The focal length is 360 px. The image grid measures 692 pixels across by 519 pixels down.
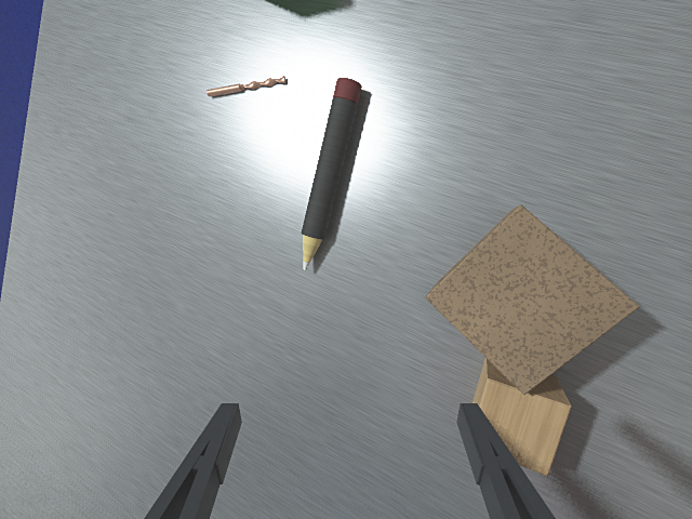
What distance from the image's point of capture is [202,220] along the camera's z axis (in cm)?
33.1

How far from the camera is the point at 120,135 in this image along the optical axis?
35.6cm

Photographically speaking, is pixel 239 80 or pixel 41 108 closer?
pixel 239 80

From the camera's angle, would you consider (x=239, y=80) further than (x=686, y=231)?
Yes

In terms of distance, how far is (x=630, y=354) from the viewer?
0.743 feet

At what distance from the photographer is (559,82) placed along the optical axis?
0.746ft

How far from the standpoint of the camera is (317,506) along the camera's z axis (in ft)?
1.032

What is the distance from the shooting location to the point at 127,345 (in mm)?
377

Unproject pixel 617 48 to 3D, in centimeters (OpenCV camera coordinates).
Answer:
(16.1, -12.5, 21.6)

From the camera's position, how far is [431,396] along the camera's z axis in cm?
27.2

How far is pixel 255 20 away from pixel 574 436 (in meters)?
0.387

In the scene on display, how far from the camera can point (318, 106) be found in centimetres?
28.3

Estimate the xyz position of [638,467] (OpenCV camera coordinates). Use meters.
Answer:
(0.185, 0.131, 0.230)

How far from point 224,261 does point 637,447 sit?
329 millimetres

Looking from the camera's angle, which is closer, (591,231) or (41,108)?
(591,231)

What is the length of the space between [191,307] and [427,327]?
8.61 inches

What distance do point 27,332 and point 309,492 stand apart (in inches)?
15.09

